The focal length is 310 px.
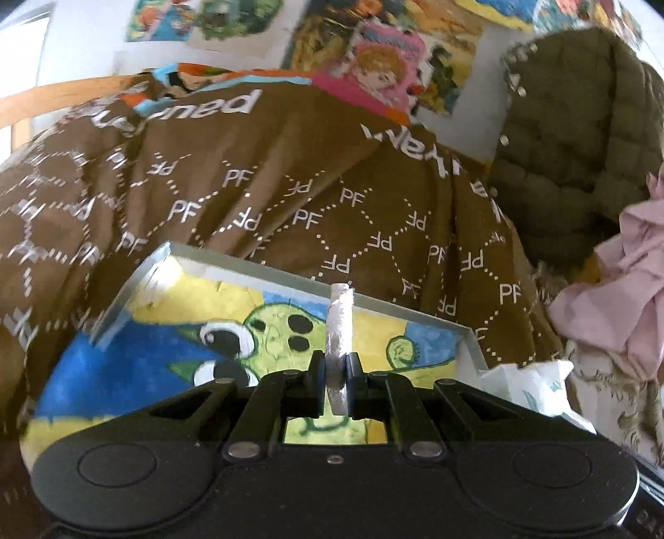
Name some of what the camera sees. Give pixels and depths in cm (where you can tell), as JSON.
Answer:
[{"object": "white cloth", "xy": [339, 328]}, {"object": "shallow tray", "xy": [257, 272], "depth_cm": 29.9}, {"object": "brown quilt", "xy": [291, 199], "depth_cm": 36.0}]

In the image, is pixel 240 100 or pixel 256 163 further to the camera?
pixel 240 100

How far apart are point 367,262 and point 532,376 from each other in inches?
9.73

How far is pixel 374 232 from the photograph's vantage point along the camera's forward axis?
39.2 centimetres

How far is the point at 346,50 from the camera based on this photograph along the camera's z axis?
0.682 metres

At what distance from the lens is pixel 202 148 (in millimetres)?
349

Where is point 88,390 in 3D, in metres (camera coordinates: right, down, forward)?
(-0.172, 0.072, 0.155)

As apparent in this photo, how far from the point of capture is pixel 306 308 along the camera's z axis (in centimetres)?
31.2

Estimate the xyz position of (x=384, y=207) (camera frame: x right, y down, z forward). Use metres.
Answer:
(0.066, -0.108, 0.413)

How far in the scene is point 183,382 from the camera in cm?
21.4

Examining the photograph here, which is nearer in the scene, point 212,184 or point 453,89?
point 212,184

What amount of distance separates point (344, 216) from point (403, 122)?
26.5cm

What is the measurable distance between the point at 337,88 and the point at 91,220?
45.0 centimetres

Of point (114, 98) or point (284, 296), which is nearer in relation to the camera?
point (284, 296)

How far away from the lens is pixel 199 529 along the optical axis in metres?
0.035

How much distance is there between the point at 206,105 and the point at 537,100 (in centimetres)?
68.3

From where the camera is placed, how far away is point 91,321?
21.0cm

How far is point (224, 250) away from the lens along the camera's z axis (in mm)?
312
